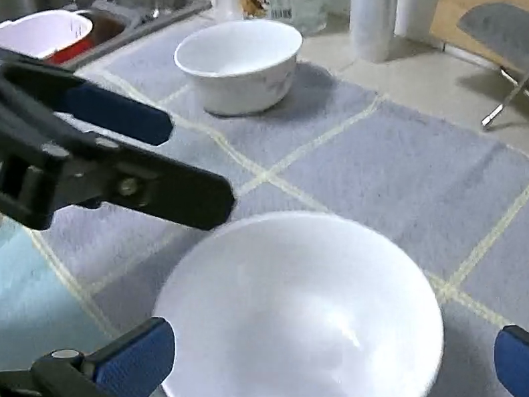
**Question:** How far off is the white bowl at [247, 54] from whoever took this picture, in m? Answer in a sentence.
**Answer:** The z-distance from the camera to the white bowl at [247, 54] is 0.433 m.

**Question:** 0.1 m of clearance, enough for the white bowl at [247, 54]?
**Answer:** yes

